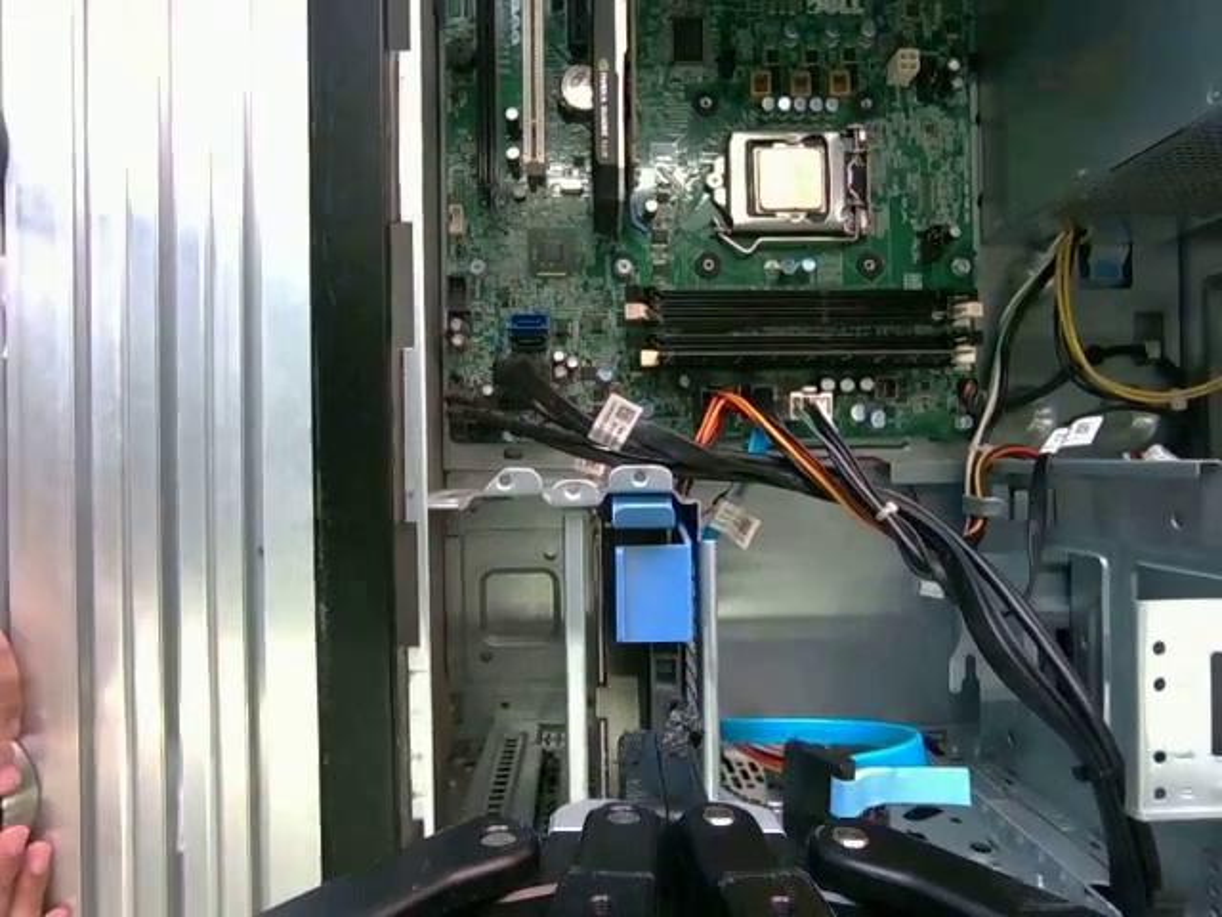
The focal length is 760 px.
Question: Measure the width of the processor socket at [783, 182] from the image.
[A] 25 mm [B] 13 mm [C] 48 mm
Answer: [C] 48 mm

